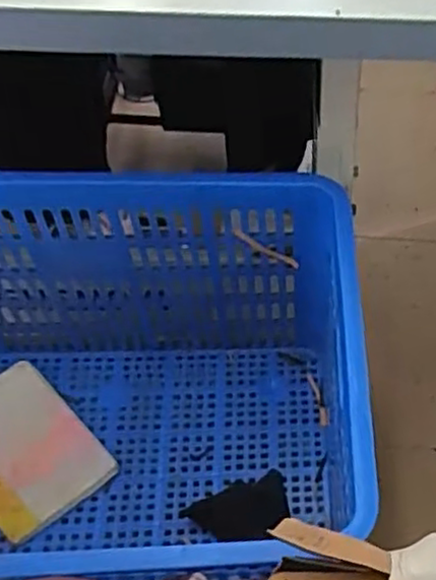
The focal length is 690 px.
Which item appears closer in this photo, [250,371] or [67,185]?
[67,185]

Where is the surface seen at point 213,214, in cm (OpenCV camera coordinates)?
(0.0, -7.6, 78.4)

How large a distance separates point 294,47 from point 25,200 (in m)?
0.322

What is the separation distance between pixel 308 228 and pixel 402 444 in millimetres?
563

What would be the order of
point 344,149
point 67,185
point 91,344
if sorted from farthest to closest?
point 91,344 → point 344,149 → point 67,185

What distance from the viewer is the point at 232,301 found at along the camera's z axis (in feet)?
2.911

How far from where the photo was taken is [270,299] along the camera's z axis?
87.5cm

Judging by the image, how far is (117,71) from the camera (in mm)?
1556

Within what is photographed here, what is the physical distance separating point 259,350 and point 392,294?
0.514m

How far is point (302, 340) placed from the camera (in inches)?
37.28

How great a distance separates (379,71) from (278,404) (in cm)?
88.3

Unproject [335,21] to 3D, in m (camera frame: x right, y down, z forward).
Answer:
(0.102, -0.218, 0.615)

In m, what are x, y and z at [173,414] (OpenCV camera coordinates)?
(-0.056, 0.165, 0.911)

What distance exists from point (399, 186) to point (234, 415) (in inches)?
32.83

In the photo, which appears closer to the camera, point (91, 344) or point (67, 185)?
point (67, 185)

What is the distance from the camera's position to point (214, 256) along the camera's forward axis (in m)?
0.840

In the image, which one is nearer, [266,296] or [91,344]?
[266,296]

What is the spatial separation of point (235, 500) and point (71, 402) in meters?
0.258

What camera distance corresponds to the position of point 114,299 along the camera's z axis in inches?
35.72

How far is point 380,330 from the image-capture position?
131.3cm

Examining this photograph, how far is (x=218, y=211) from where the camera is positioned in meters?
0.779

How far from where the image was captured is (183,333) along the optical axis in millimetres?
965

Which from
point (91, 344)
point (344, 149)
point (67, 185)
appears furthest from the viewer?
point (91, 344)
